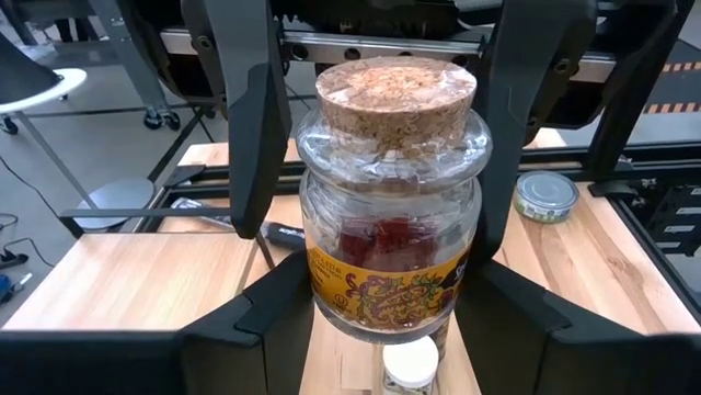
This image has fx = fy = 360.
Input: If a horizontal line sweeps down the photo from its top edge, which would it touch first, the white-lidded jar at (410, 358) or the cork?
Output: The cork.
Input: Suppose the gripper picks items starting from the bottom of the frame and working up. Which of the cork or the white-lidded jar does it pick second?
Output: The cork.
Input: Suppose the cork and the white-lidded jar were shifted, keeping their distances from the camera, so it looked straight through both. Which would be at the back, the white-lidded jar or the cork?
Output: The white-lidded jar.
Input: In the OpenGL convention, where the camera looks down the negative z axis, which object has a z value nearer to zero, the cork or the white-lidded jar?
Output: The cork.
